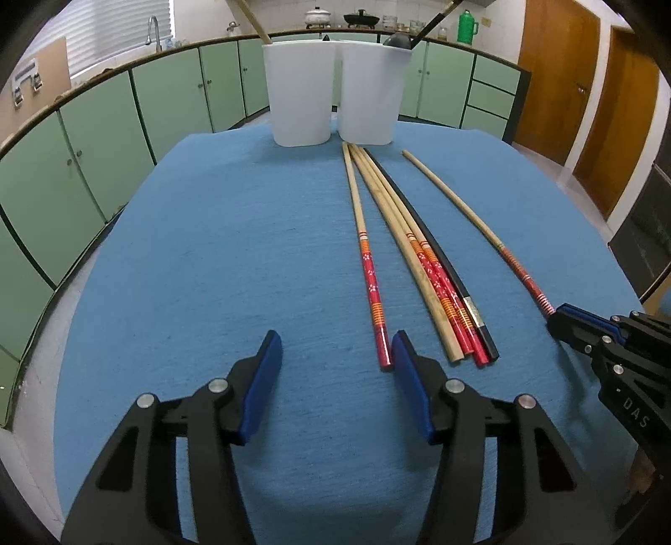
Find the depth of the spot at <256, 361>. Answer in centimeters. About 9.2 centimeters.
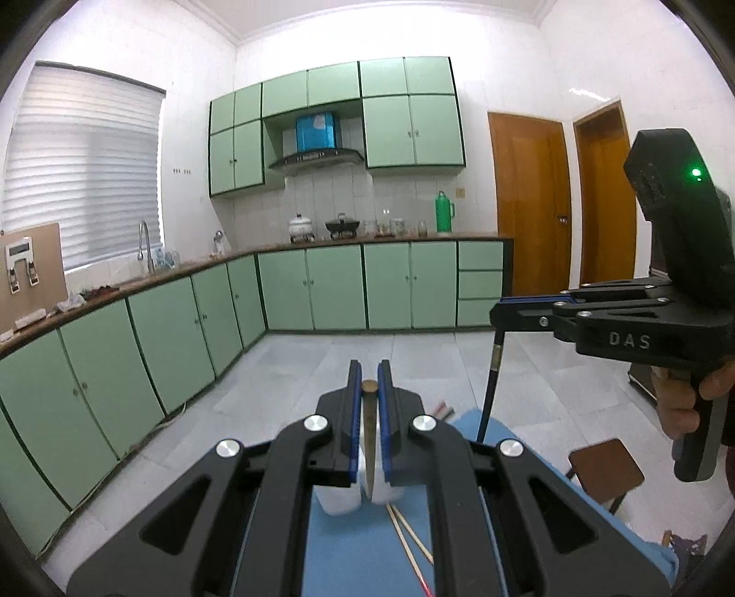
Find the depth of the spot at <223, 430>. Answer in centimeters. About 121.0 centimeters.
